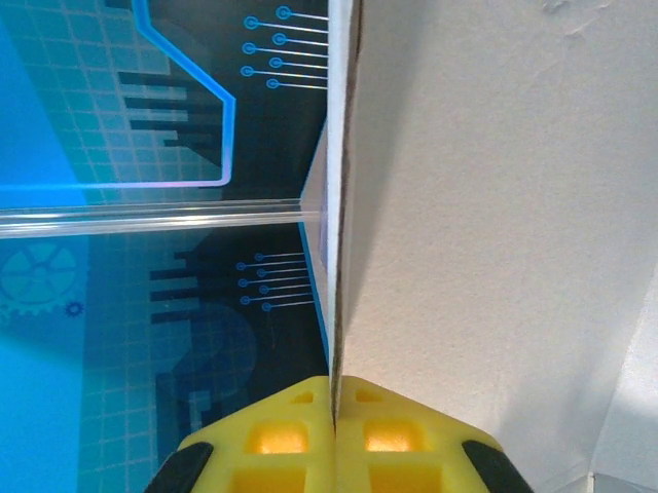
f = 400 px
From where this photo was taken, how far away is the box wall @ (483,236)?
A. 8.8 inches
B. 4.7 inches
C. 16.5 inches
B
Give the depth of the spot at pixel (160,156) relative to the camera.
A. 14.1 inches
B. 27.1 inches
B
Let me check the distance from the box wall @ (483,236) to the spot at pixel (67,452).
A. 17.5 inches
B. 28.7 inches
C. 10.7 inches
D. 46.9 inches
B
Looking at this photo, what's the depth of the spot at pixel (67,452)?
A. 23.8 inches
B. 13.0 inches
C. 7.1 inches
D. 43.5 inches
A
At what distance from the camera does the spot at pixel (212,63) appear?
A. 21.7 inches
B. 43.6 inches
A
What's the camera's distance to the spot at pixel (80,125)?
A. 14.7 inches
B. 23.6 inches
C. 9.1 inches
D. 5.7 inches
B
